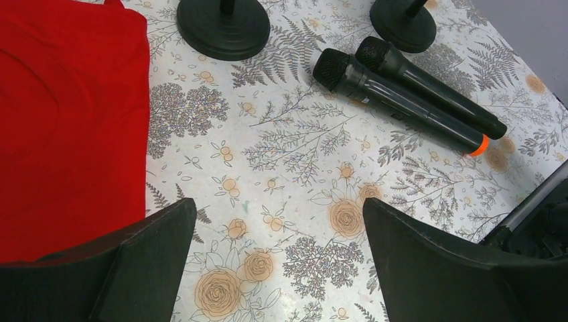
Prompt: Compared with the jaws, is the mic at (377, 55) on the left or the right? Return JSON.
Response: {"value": "right"}

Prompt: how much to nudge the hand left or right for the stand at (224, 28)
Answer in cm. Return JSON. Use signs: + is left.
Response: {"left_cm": 7.0}

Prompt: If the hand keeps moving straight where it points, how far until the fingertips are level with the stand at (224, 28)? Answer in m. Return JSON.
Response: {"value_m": 0.257}

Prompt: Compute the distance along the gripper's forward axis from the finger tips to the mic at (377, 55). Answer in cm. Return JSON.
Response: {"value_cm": 25.2}

